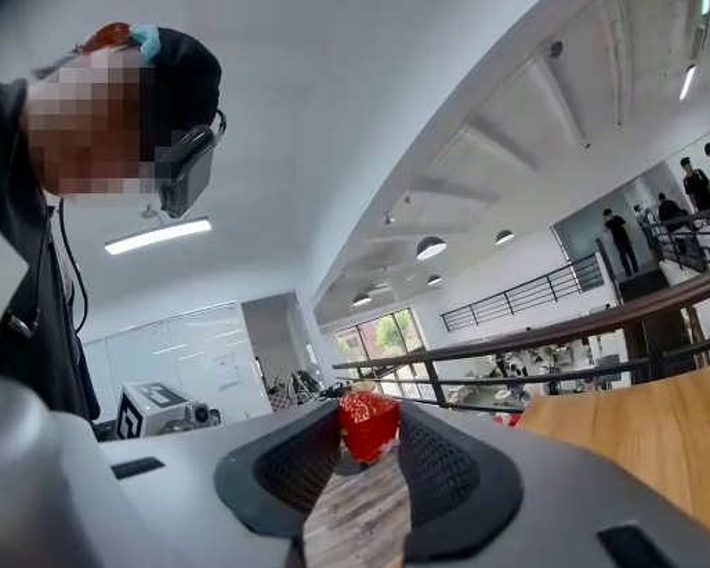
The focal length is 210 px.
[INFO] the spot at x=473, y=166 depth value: 3.41 meters
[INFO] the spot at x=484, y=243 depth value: 5.20 meters
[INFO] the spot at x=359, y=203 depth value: 1.56 meters
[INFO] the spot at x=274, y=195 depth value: 2.76 meters
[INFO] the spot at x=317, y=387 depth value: 1.84 meters
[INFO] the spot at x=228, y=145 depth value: 1.93 meters
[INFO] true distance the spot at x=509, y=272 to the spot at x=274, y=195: 5.56 meters
